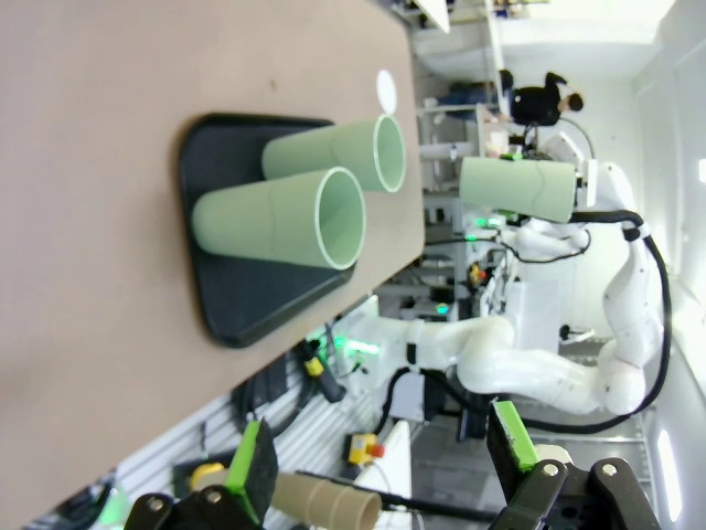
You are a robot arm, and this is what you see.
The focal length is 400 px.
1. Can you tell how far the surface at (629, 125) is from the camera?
3814 millimeters
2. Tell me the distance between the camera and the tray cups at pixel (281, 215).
319 millimeters
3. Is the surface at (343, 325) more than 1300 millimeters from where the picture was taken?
no
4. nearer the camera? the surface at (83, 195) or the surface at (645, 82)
the surface at (83, 195)
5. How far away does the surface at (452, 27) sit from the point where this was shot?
3025 millimeters
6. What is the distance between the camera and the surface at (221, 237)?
368 millimeters
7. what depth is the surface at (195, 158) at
382 millimeters
